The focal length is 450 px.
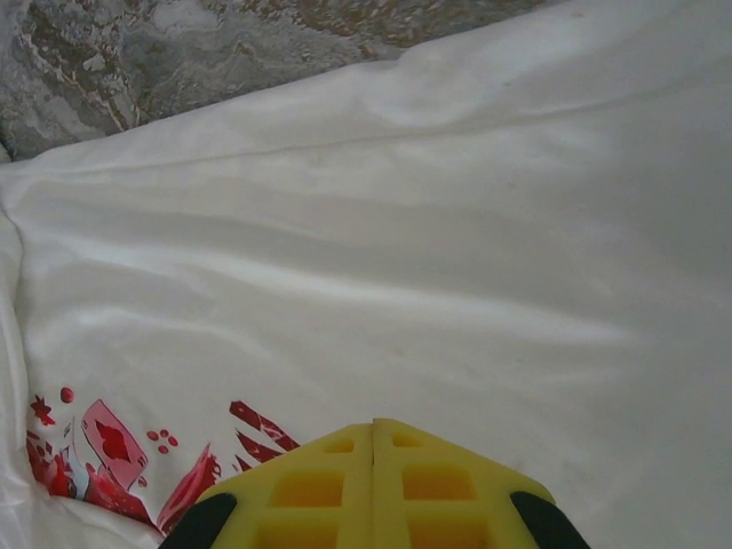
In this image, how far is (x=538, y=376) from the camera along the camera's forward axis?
0.495 ft

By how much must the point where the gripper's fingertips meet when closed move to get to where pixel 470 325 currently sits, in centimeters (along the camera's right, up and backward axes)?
(3.6, 1.8, -6.6)

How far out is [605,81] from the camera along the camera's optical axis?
135 millimetres

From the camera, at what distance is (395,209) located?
0.167m

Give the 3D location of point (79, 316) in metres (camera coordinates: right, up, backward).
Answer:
(-0.162, -0.023, -0.249)

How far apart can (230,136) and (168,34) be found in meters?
0.060

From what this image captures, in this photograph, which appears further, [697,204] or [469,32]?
[469,32]

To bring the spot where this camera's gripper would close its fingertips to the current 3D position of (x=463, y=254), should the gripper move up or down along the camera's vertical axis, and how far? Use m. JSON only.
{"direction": "up", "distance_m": 0.043}

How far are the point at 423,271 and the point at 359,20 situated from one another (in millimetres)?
97

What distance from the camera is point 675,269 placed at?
13.2cm

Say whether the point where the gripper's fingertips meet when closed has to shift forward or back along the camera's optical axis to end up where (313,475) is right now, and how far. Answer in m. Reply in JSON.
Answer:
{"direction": "back", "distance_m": 0.022}

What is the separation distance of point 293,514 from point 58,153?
10.40 inches

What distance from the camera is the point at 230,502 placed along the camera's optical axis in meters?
0.062

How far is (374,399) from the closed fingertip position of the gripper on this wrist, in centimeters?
8.5

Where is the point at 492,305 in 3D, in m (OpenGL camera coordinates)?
(0.043, -0.011, -0.155)

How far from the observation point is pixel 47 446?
10.61 inches

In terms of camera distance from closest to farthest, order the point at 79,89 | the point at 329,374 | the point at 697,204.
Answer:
the point at 697,204, the point at 329,374, the point at 79,89

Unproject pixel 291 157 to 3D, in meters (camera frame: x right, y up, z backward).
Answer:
(-0.031, 0.048, -0.183)

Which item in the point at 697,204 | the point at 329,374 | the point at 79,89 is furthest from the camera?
the point at 79,89

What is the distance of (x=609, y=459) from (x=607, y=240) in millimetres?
71

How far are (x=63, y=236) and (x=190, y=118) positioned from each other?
0.112m

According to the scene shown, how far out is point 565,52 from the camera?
0.456 feet

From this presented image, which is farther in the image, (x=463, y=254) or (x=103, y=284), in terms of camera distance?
(x=103, y=284)

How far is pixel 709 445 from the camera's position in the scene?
132 millimetres

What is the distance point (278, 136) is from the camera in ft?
0.607

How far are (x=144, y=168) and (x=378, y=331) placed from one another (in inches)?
5.62

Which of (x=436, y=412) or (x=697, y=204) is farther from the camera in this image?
(x=436, y=412)
